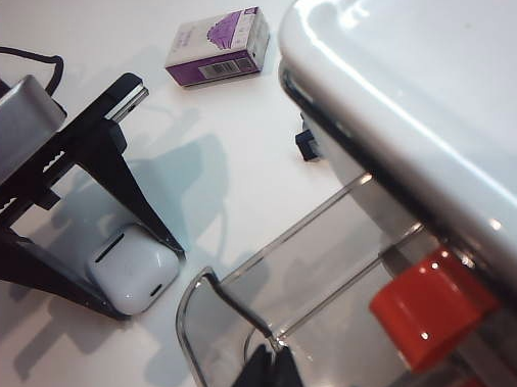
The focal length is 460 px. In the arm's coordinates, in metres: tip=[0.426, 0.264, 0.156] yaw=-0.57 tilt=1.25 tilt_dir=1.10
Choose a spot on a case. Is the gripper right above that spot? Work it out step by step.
Case: pixel (134, 268)
Spot straight below the gripper: below the picture
Gap right in the picture ≈ -0.132 m
Gap up in the picture ≈ 0.096 m
Picture right, in the arm's axes = (cos(yaw), sin(yaw)) = (cos(-0.57), sin(-0.57)) = (0.842, -0.540)
Picture up, in the arm's axes = (-sin(yaw), cos(yaw)) = (0.540, 0.842)
Move = gap right * picture right + gap up * picture up = -0.132 * (0.842, -0.540) + 0.096 * (0.540, 0.842) = (-0.059, 0.152) m
New position = tip + move = (0.426, 0.264) + (-0.059, 0.152) = (0.367, 0.416) m
Length of the move = sqrt((-0.059)^2 + 0.152^2) = 0.163 m
Lined up (within 0.02 m)? 0.163 >= 0.02, so no
